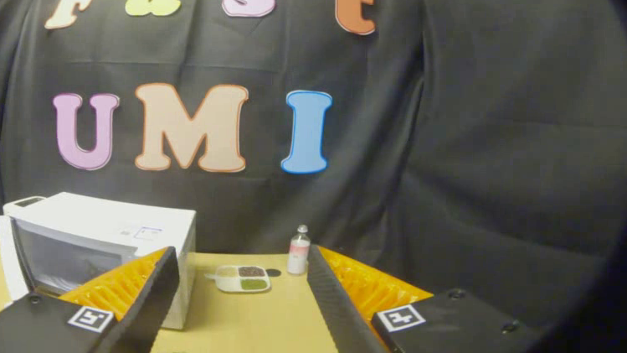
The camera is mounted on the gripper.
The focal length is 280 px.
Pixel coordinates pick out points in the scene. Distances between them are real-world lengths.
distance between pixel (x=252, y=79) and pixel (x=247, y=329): 33.4 inches.
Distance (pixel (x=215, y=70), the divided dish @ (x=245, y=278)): 30.4 inches.
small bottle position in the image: (x=299, y=251)
